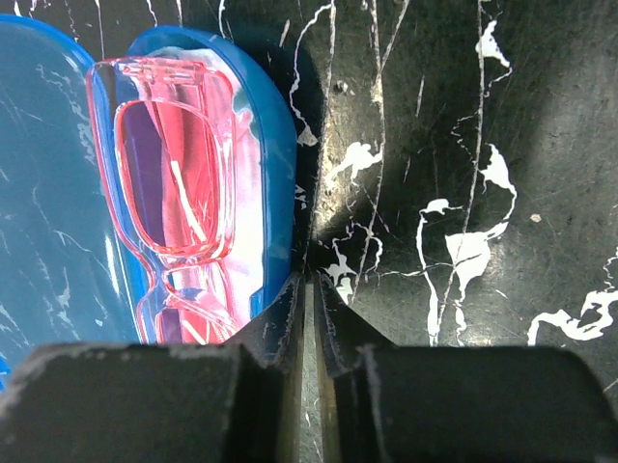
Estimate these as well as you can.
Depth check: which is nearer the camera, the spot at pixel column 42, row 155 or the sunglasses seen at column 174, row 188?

The sunglasses seen at column 174, row 188.

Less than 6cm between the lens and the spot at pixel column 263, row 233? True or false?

False.

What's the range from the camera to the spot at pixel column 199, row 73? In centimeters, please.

About 10.2cm.

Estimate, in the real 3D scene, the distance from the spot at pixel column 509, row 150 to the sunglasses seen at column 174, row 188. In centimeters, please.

About 10.0cm.

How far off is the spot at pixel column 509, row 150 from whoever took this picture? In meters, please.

About 0.107m.

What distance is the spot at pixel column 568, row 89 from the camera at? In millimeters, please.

About 95mm.

